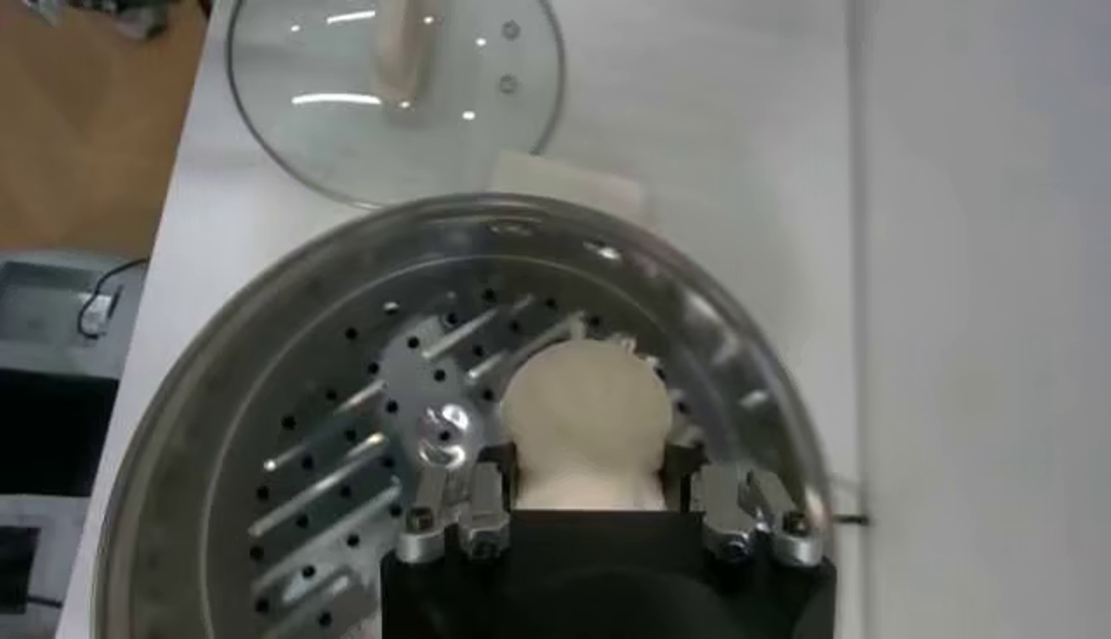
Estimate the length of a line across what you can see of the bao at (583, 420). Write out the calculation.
Physical size ≈ 6.9 cm
Opposite edges: (502, 420), (672, 420)
Size in the image = 672 - 502 = 170 px
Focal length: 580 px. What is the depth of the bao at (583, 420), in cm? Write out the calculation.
Distance from the camera = focal length × physical size / size in the image = 580 × 6.9 / 170 = 23.5 cm
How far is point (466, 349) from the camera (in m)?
0.313
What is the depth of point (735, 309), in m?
0.272
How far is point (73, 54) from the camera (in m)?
1.239
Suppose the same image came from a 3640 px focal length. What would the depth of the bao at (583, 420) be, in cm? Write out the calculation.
Distance from the camera = focal length × physical size / size in the image = 3640 × 6.9 / 170 = 147.7 cm
